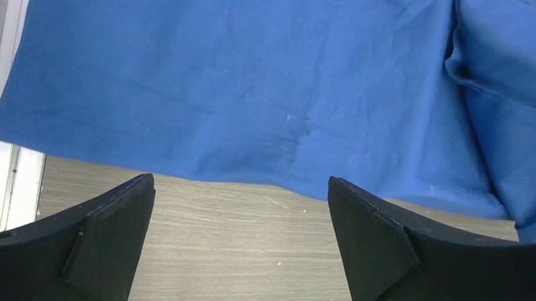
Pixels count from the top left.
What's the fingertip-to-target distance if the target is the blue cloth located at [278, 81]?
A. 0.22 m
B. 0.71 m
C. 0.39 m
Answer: A
